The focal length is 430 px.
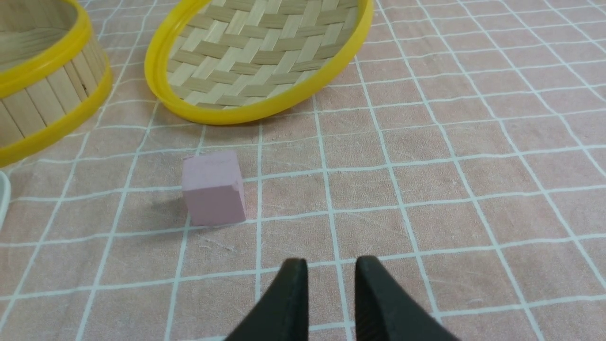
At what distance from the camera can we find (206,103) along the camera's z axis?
378 millimetres

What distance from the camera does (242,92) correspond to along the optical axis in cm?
38.1

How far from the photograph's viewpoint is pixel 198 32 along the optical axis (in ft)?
1.502

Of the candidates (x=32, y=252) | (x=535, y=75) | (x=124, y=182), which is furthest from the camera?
(x=535, y=75)

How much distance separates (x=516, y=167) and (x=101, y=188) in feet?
0.981

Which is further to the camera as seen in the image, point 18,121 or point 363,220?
point 18,121

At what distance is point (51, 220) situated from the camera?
0.298m

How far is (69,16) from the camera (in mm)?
434

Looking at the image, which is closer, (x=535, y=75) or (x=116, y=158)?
(x=116, y=158)

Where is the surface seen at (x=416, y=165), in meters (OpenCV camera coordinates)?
(0.076, -0.010, 0.314)

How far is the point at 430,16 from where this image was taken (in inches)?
19.62

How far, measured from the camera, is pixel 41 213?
0.302m

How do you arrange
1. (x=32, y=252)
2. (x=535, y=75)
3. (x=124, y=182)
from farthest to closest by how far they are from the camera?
(x=535, y=75), (x=124, y=182), (x=32, y=252)

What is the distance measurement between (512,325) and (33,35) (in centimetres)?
52.0

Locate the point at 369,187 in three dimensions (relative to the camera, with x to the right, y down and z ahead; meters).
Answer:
(0.040, 0.007, 0.300)

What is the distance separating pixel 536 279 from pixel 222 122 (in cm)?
24.9

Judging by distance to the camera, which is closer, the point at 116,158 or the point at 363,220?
the point at 363,220

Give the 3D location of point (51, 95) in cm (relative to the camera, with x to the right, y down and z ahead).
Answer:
(-21.1, -6.7, 35.0)

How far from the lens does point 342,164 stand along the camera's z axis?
318 millimetres

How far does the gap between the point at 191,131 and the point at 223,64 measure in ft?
0.309

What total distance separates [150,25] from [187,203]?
350mm

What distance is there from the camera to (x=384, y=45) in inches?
17.90

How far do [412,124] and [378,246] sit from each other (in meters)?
0.129
